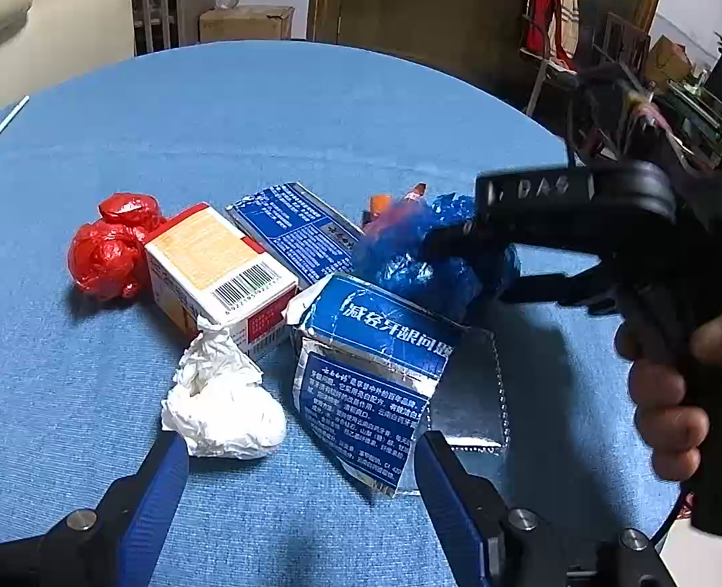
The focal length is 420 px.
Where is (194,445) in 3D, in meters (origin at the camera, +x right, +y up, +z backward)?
(-0.070, -0.064, -0.158)

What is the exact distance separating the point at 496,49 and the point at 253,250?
278.9 centimetres

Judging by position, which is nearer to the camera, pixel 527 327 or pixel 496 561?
pixel 496 561

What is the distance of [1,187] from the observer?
297 millimetres

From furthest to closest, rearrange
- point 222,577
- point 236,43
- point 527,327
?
point 236,43 > point 527,327 > point 222,577

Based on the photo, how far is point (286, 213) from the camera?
25.1cm

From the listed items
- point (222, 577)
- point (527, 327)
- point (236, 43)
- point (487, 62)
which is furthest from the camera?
point (487, 62)

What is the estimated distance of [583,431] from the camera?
0.235m

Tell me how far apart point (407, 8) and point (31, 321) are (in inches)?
106.37

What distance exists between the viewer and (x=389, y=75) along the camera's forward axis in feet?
1.884

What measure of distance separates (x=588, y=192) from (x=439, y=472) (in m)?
0.119

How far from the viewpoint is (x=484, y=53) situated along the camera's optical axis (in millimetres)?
2327

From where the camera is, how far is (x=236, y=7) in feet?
6.352

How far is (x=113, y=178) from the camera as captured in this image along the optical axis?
1.053 ft

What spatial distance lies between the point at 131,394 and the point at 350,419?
0.393ft

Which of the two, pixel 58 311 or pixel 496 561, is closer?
pixel 496 561

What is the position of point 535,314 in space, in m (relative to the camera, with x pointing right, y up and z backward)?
(0.133, -0.013, -0.296)

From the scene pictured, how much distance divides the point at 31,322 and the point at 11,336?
0.059 ft

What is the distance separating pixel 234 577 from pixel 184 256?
0.161 meters

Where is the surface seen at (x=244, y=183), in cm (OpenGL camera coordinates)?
(-9.7, 9.6, -33.9)

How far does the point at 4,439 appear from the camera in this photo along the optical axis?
0.156 m

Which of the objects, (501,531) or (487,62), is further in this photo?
(487,62)

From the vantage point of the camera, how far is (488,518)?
0.248 feet
